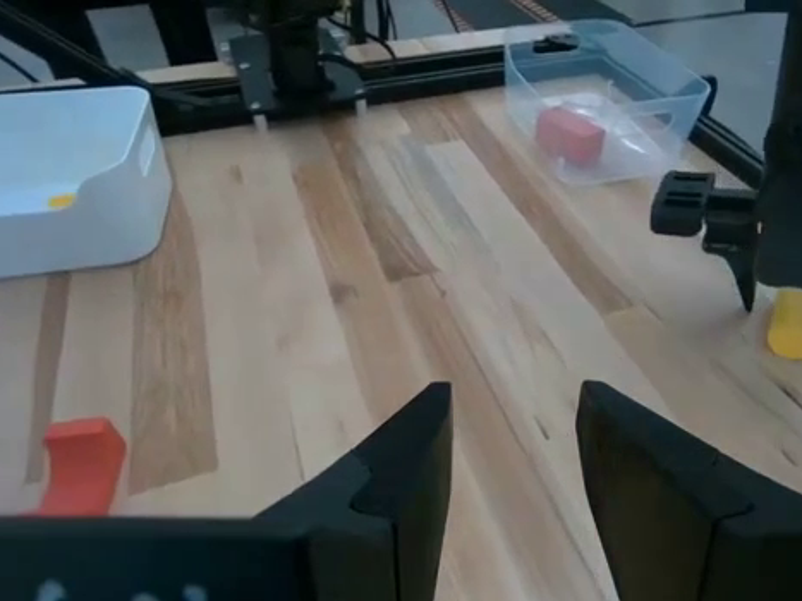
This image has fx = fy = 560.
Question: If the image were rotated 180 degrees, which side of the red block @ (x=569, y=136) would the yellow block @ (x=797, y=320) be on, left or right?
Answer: left

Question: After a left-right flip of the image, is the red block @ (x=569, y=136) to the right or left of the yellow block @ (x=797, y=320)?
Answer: right

